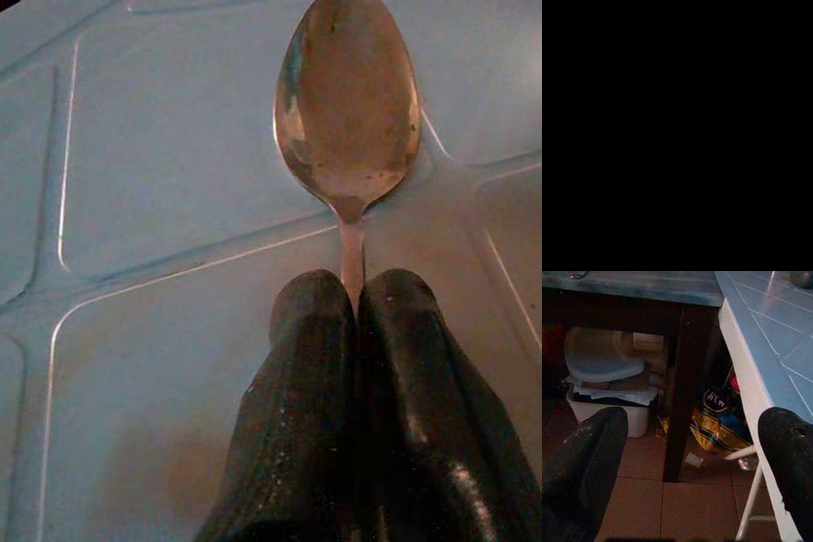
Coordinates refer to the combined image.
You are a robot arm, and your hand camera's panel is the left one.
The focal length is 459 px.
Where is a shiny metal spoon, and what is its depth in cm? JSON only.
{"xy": [349, 106], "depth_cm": 12.5}
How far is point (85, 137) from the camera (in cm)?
12.5
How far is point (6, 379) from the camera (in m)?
0.098
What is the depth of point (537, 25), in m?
0.137
